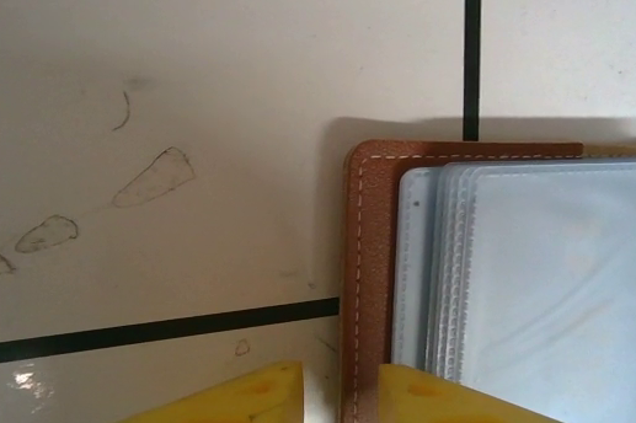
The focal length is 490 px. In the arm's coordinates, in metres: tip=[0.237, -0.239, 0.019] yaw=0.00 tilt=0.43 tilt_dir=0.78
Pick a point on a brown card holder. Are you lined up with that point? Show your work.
Brown card holder: at (375, 166)
Going straight down, the gripper lands at: (330, 370)
Error right in the picture ~ 0.008 m
Error up in the picture ~ 0.042 m
Picture right, in the arm's axes = (cos(yaw), sin(yaw)) = (cos(0.00), sin(0.00)) = (1.000, 0.000)
Picture up, in the arm's axes = (-sin(yaw), cos(yaw)) = (0.000, 1.000)
Move = error right * picture right + error up * picture up = 0.008 * (1.000, 0.000) + 0.042 * (0.000, 1.000) = (0.008, 0.042) m
Target = tip + move = (0.237, -0.239) + (0.008, 0.042) = (0.245, -0.197) m
Length of the move = sqrt(0.008**2 + 0.042**2) = 0.043 m
Lined up (within 0.02 m)? 0.043 >= 0.02, so no
